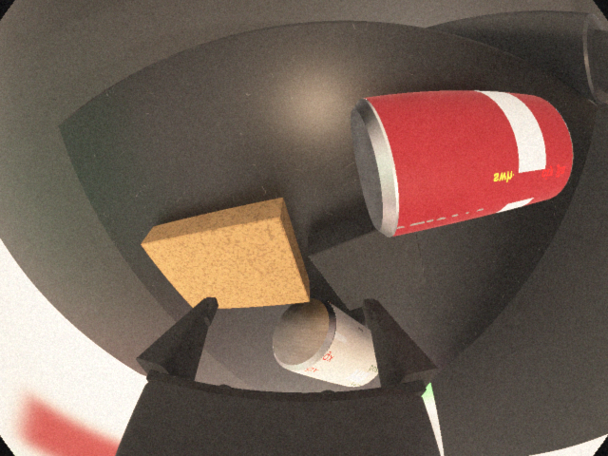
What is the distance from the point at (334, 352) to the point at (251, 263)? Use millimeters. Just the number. 99
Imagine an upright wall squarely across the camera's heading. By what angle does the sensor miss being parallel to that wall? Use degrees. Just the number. 52
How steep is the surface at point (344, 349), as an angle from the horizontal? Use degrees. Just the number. 57
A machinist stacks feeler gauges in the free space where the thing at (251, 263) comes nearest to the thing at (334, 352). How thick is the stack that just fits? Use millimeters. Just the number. 15
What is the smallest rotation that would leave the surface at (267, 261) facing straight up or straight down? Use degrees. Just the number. 0
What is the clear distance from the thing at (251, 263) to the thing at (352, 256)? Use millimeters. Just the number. 9
